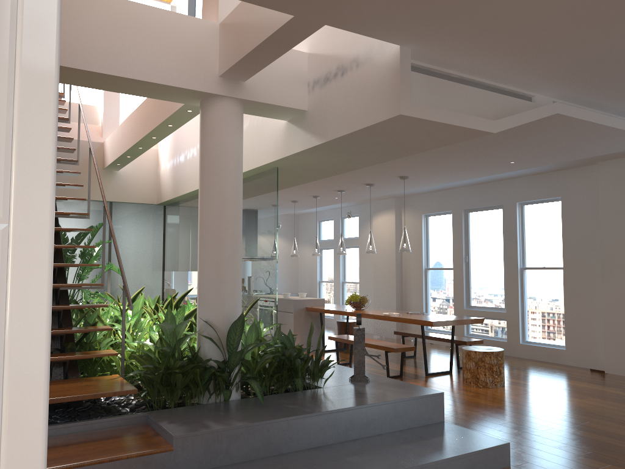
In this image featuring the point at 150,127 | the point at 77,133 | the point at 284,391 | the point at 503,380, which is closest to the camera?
the point at 284,391

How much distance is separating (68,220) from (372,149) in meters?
4.91

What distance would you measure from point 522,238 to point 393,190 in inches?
82.5

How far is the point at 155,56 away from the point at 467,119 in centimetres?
218

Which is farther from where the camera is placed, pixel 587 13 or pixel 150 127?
pixel 150 127

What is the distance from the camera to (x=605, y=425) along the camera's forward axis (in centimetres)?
452

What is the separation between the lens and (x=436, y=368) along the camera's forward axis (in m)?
7.18

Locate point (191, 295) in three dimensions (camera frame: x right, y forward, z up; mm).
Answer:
(-1561, 6976, -783)

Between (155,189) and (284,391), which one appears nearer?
(284,391)

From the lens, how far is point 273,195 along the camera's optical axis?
16.8ft

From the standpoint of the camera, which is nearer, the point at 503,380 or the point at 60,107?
the point at 503,380

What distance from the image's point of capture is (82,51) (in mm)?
3471

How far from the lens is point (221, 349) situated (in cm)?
388

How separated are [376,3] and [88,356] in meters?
3.03

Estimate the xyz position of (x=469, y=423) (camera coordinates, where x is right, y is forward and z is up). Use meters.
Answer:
(1.33, 4.60, -1.60)

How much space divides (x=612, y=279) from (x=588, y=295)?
48cm

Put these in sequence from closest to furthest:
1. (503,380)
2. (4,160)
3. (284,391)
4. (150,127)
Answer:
(4,160), (284,391), (150,127), (503,380)

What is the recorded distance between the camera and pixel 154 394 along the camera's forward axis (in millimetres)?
3599

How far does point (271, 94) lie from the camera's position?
418 cm

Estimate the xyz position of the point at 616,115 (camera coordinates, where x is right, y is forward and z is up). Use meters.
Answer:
(2.78, 4.94, 1.08)

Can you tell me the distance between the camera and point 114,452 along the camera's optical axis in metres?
2.93

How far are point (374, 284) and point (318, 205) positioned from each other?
204cm

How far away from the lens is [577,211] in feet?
24.3
